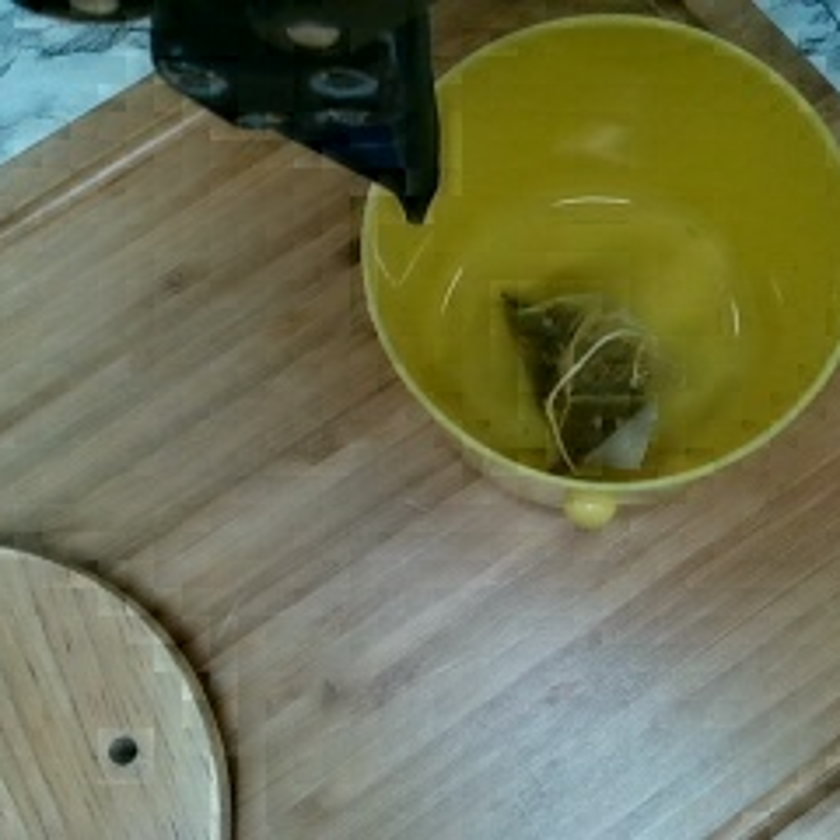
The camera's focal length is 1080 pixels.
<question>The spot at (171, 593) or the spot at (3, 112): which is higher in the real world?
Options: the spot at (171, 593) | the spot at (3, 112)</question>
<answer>the spot at (171, 593)</answer>
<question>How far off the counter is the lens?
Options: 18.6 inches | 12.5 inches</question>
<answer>12.5 inches</answer>
